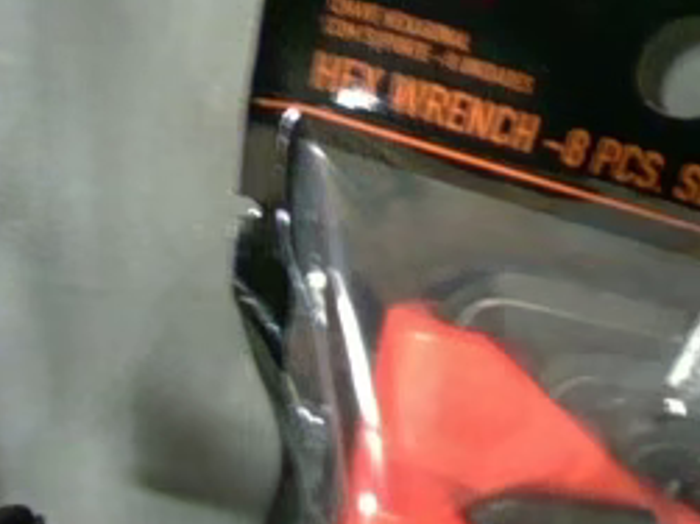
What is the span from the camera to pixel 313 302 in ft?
0.33

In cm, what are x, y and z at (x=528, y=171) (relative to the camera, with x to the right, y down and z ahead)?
(1.9, -1.0, 9.5)

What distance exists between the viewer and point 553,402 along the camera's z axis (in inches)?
3.64

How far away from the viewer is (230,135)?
107 mm

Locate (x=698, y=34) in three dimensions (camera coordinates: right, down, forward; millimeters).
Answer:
(35, -23, 87)

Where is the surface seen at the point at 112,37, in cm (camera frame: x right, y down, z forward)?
(-2.6, -2.5, 10.6)

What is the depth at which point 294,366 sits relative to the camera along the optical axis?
0.337 ft

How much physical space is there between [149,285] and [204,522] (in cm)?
3.1

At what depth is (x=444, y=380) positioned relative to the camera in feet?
0.30

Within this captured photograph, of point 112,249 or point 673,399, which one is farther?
point 112,249

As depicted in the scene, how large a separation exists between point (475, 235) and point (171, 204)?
3.7 cm

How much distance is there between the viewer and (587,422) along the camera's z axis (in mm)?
92

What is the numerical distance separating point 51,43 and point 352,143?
0.121ft

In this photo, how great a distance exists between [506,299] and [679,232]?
2.0 centimetres

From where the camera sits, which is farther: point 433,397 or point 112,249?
point 112,249

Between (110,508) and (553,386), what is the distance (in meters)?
0.06

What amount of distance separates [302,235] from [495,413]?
2.8 cm

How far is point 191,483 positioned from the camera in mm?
119

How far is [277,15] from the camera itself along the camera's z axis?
0.324 feet

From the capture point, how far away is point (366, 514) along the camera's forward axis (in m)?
0.09
